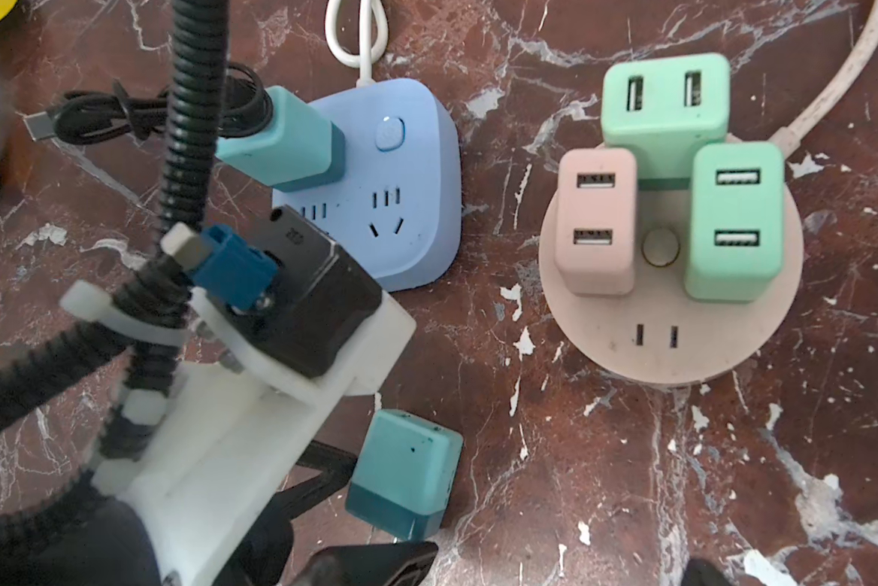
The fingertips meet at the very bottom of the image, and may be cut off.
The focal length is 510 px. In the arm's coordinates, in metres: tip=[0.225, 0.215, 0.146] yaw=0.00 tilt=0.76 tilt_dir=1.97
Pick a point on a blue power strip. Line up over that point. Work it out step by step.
Blue power strip: at (388, 211)
Where the gripper would land: (606, 484)
Gap right in the picture ≈ -0.094 m
Gap up in the picture ≈ 0.118 m
Picture right, in the arm's axes = (cos(yaw), sin(yaw)) = (cos(0.00), sin(0.00)) = (1.000, 0.000)
Picture up, in the arm's axes = (-sin(yaw), cos(yaw)) = (0.000, 1.000)
Move = gap right · picture right + gap up · picture up = -0.094 · (1.000, 0.000) + 0.118 · (0.000, 1.000) = (-0.094, 0.118) m
New position = tip + move = (0.225, 0.215) + (-0.094, 0.118) = (0.131, 0.333) m
Distance to move = √((-0.094)² + 0.118²) = 0.151 m
Lined up already (within 0.02 m)? 0.151 ≥ 0.02, so no
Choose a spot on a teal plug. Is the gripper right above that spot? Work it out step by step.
Teal plug: at (739, 192)
Where the gripper would land: (606, 484)
Gap right in the picture ≈ 0.055 m
Gap up in the picture ≈ 0.089 m
Picture right, in the arm's axes = (cos(yaw), sin(yaw)) = (cos(0.00), sin(0.00)) = (1.000, 0.000)
Picture up, in the arm's axes = (-sin(yaw), cos(yaw)) = (0.000, 1.000)
Move = gap right · picture right + gap up · picture up = 0.055 · (1.000, 0.000) + 0.089 · (0.000, 1.000) = (0.055, 0.089) m
New position = tip + move = (0.225, 0.215) + (0.055, 0.089) = (0.280, 0.304) m
Distance to move = √(0.055² + 0.089²) = 0.105 m
Lined up (within 0.02 m)? 0.105 ≥ 0.02, so no
